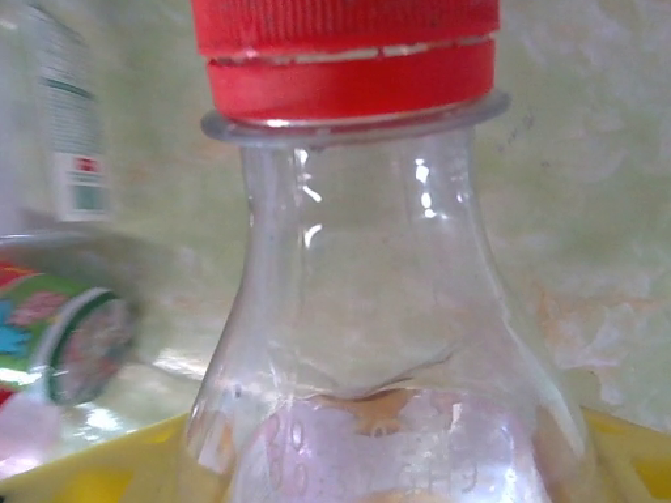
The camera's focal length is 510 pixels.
Estimate how far from the lens the point at 584,281 is.
1. 26 cm
2. 16 cm
1
Does the gap between the lens and the point at 669,28 exceed 36 cm?
1. No
2. Yes
1
What's the camera depth reading for the point at 221,230?
1. 44 cm
2. 29 cm
2
Compute the depth of the point at 8,86 in camera coordinates.
1. 31 cm
2. 8 cm
3. 59 cm
4. 16 cm
1
Can you tell how far the point at 51,150 is from the camera?
1. 17 cm
2. 11 cm
3. 25 cm
3
